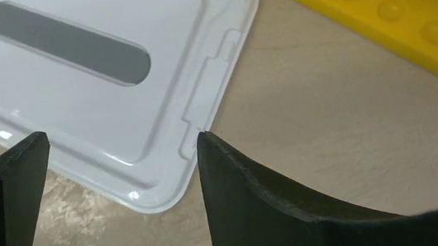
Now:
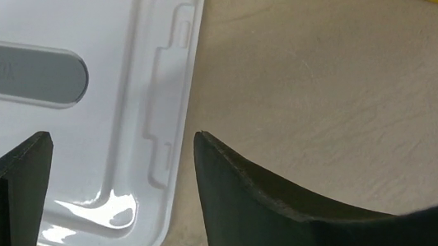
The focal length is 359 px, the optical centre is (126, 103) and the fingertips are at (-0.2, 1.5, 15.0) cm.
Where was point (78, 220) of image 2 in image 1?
[116, 172]
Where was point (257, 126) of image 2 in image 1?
[268, 131]
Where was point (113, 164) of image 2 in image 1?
[154, 134]
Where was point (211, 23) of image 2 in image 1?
[250, 47]
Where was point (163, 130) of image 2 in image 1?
[197, 118]
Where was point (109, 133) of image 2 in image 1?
[156, 111]
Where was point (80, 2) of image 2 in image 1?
[156, 12]
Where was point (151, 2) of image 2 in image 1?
[209, 22]
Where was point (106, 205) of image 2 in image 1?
[141, 164]
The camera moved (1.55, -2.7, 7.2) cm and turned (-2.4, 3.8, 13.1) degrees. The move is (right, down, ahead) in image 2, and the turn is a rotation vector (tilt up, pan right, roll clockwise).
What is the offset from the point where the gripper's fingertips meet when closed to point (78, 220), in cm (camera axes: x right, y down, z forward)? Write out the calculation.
In image 1: (116, 172)
Lens distortion: small
With the camera's turn undone = (116, 172) rotated by (2.4, -3.8, -13.1) degrees = (107, 160)
Shift in y = 160 - 220 = -60 px
Pixels from centre = 160 - 103 = 57 px
Depth = (focal length * move down - pixels from centre * move ahead) / shift = (359 * (-2.7) - 57 * 7.2) / (-60) = (-969.3 - 410.4) / (-60) = -1379.7 / (-60) = 23.0 cm
Right of the camera = (x - centre x) * depth / focal length = (78 - 126) * 23.0 / 359 = -3.1 cm
Down from the camera = (y - centre y) * depth / focal length = (220 - 103) * 23.0 / 359 = 7.5 cm
From the fingertips = (right, down, depth) - fingertips = (-3.1, 7.5, 23.0) - (-0.2, 1.5, 15.0) = (-2.9, 6.0, 8.0) cm
Between the fingers? no
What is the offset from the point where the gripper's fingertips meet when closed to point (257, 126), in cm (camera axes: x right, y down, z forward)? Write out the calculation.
In image 1: (268, 131)
Lens distortion: small
With the camera's turn undone = (268, 131) rotated by (2.4, -3.8, -13.1) degrees = (242, 86)
Shift in y = 86 - 126 = -40 px
Pixels from centre = 86 - 103 = -17 px
Depth = (focal length * move down - pixels from centre * move ahead) / shift = (359 * (-2.7) - (-17) * 7.2) / (-40) = (-969.3 - (-122.4)) / (-40) = -846.9 / (-40) = 21.2 cm
Right of the camera = (x - centre x) * depth / focal length = (257 - 126) * 21.2 / 359 = 7.7 cm
Down from the camera = (y - centre y) * depth / focal length = (126 - 103) * 21.2 / 359 = 1.4 cm
From the fingertips = (right, down, depth) - fingertips = (7.7, 1.4, 21.2) - (-0.2, 1.5, 15.0) = (7.9, -0.1, 6.2) cm
Between the fingers? no
